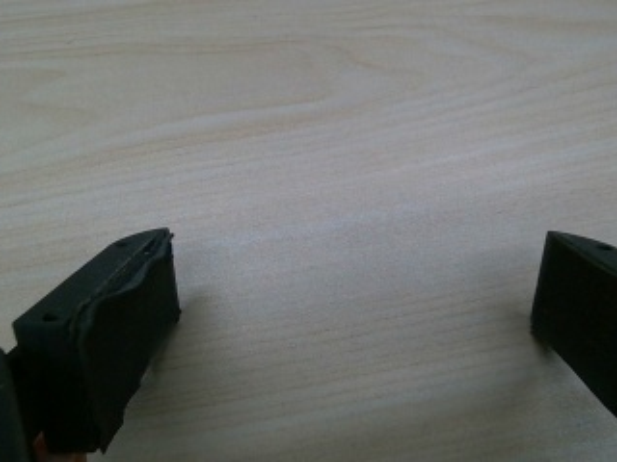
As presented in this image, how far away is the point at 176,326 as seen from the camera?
0.102 m

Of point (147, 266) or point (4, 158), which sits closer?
point (147, 266)

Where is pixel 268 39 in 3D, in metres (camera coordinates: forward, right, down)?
(0.148, -0.014, -0.068)

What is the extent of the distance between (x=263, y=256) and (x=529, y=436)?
0.074m

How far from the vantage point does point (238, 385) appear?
3.78 inches

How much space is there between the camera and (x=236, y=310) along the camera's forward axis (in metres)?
0.104

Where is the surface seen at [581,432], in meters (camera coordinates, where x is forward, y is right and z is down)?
(0.089, 0.059, 0.044)

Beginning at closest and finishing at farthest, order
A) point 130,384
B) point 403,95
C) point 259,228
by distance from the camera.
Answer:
point 130,384 < point 259,228 < point 403,95

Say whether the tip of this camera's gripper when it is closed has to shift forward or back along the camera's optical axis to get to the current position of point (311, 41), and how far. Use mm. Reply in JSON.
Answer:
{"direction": "forward", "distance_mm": 35}

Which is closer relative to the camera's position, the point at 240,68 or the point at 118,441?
the point at 118,441

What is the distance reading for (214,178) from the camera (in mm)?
122

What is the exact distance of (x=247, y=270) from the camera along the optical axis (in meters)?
0.109

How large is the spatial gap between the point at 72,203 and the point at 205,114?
0.047m

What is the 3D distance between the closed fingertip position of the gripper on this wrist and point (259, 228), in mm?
27

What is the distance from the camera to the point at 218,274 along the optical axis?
0.108m

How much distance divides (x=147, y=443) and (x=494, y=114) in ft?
0.430

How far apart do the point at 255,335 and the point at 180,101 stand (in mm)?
82

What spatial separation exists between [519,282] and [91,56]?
15.5cm

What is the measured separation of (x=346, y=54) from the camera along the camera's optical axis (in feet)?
0.472

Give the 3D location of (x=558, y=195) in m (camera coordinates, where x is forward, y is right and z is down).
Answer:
(0.116, 0.070, -0.010)

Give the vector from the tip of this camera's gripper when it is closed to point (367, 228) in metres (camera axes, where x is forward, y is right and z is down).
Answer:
(0.001, 0.003, -0.007)

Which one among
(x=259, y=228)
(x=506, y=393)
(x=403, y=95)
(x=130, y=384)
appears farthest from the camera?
(x=403, y=95)

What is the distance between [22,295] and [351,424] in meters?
0.088

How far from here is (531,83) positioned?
0.445 feet

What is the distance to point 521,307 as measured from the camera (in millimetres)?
102

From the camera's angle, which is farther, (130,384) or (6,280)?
(6,280)

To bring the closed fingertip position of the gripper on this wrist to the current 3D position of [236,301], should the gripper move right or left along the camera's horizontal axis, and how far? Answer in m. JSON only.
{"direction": "left", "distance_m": 0.031}
